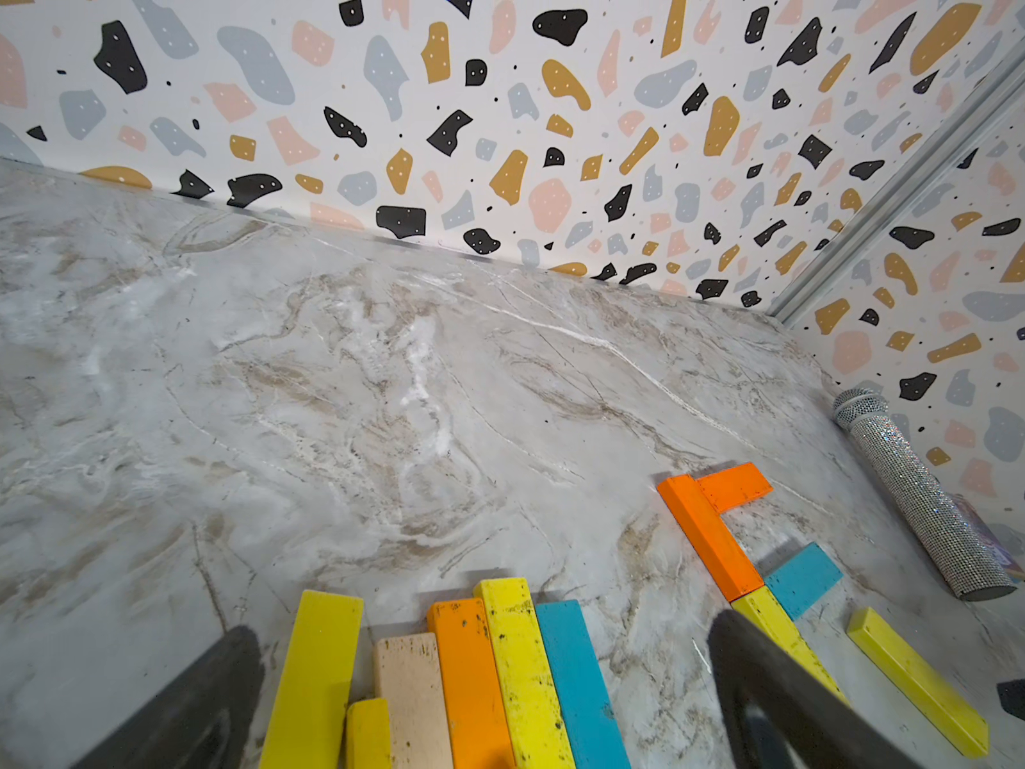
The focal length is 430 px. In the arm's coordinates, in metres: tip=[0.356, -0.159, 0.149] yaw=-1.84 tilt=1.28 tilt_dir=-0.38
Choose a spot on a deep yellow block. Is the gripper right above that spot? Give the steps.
Deep yellow block: pixel (760, 607)
Where the gripper would land: (374, 742)
Error right in the picture: about 0.257 m
Error up in the picture: about 0.084 m
Picture right, in the arm's axes = (cos(yaw), sin(yaw)) = (cos(-1.84), sin(-1.84)) = (-0.266, -0.964)
Picture up, in the arm's axes = (-sin(yaw), cos(yaw)) = (0.964, -0.266)
Move = error right * picture right + error up * picture up = 0.257 * (-0.266, -0.964) + 0.084 * (0.964, -0.266) = (0.013, -0.270) m
Target = tip + move = (0.356, -0.159) + (0.013, -0.270) = (0.369, -0.429) m
Distance to move = sqrt(0.013^2 + (-0.270)^2) = 0.270 m
Lined up (within 0.02 m)? 0.270 >= 0.02, so no
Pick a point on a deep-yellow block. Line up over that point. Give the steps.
Deep-yellow block: pixel (303, 743)
Where the gripper would land: (374, 742)
Error right in the picture: about -0.026 m
Error up in the picture: about 0.000 m
Picture right, in the arm's axes = (cos(yaw), sin(yaw)) = (cos(-1.84), sin(-1.84)) = (-0.266, -0.964)
Picture up, in the arm's axes = (-sin(yaw), cos(yaw)) = (0.964, -0.266)
Move = error right * picture right + error up * picture up = -0.026 * (-0.266, -0.964) + 0.000 * (0.964, -0.266) = (0.007, 0.025) m
Target = tip + move = (0.356, -0.159) + (0.007, 0.025) = (0.363, -0.134) m
Distance to move = sqrt(0.007^2 + 0.025^2) = 0.026 m
Lined up already (within 0.02 m)? 0.026 >= 0.02, so no
